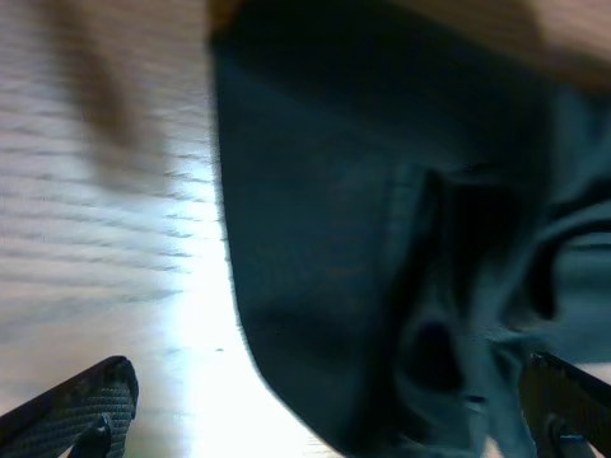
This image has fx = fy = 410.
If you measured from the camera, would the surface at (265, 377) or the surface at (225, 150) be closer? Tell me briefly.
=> The surface at (225, 150) is closer to the camera.
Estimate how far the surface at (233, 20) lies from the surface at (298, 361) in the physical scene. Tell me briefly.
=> Straight line: 127 millimeters.
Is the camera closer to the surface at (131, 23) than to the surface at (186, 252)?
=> yep
